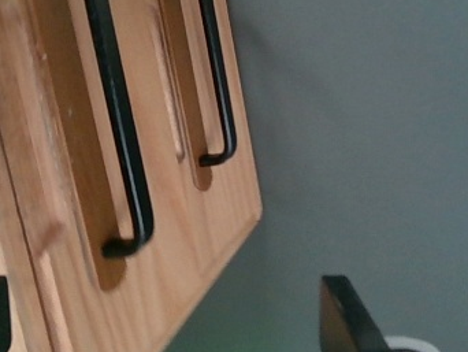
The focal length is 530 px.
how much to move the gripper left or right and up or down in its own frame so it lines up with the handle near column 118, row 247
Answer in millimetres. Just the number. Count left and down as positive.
[+32, +42]
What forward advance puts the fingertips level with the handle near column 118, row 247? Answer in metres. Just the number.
0.130
